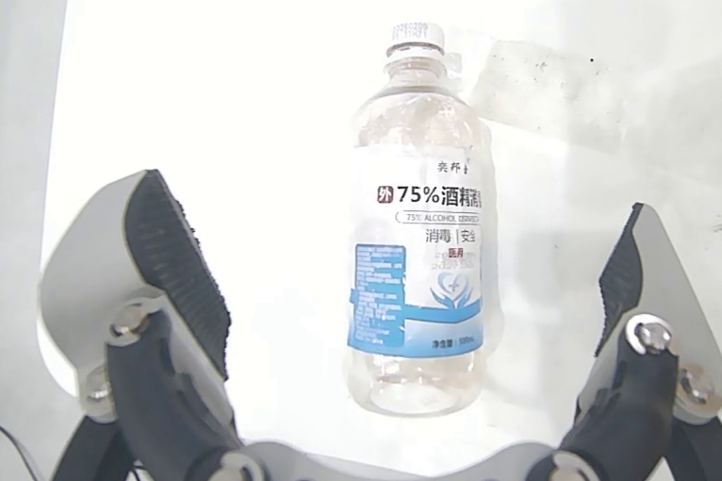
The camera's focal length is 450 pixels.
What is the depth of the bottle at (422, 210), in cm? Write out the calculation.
True span ≈ 17.7 cm
Opposite edges: (421, 23), (425, 417)
Span in pixels = √((425 - 421)² + (417 - 23)²) = 394 px
Depth = focal length × true span / span in pixels = 450 × 17.7 / 394 = 20.2 cm
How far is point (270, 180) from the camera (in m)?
0.277
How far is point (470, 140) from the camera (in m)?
0.204
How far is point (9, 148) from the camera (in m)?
1.099
